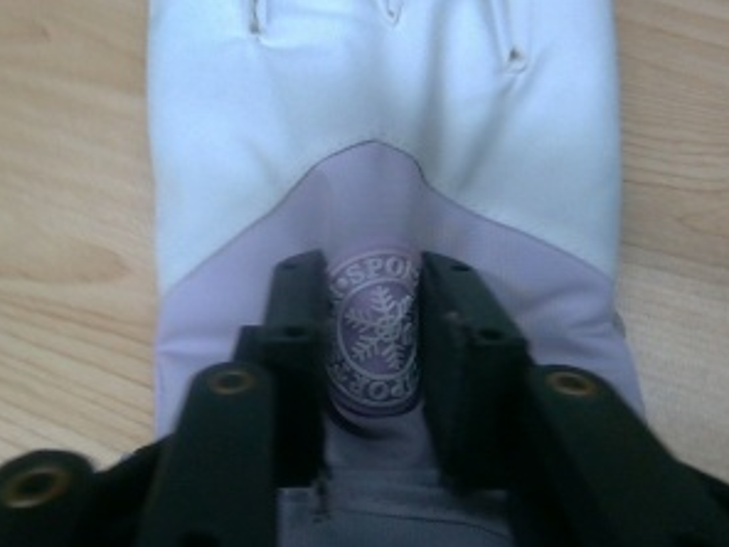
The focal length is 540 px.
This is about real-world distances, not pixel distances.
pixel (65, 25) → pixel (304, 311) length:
15.3 centimetres.
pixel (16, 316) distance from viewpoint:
12.8 centimetres.
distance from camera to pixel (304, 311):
7.7 centimetres.
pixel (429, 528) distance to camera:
8.0 centimetres.
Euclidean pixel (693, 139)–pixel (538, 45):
5.9 centimetres.
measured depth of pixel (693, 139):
14.6 centimetres.
